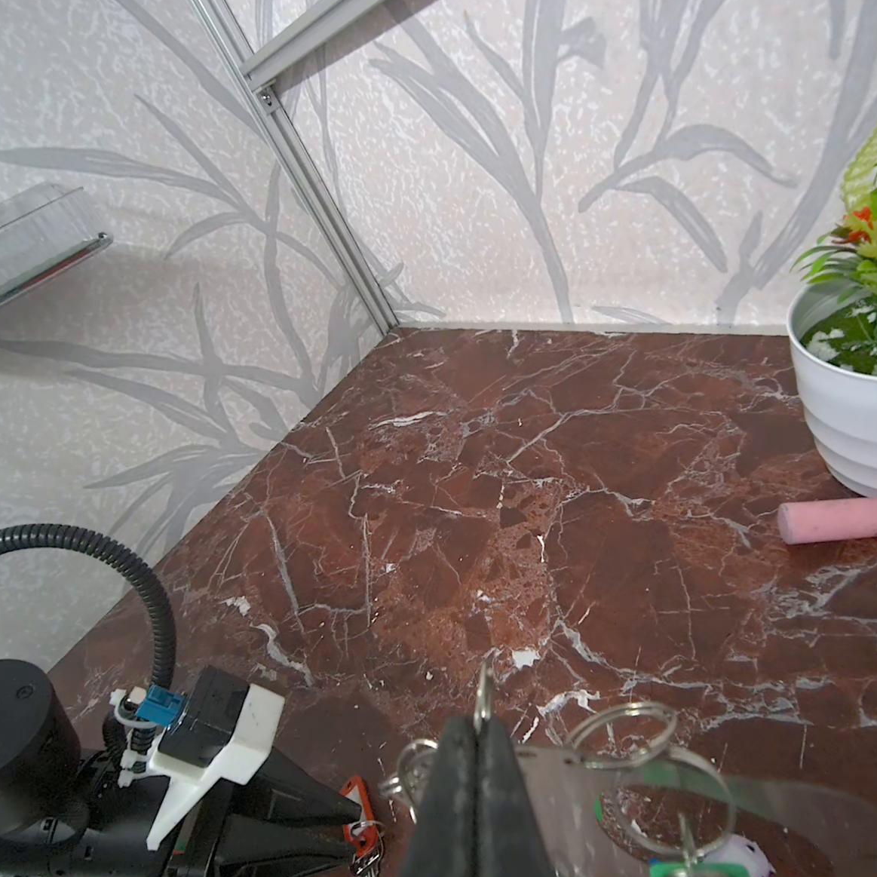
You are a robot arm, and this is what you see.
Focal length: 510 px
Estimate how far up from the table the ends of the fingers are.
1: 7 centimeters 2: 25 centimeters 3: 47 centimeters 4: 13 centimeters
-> 2
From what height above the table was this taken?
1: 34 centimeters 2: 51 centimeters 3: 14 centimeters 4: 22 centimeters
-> 1
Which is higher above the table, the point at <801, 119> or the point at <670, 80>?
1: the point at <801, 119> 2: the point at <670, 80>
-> 2
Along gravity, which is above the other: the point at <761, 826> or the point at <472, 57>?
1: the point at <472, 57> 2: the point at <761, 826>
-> 1
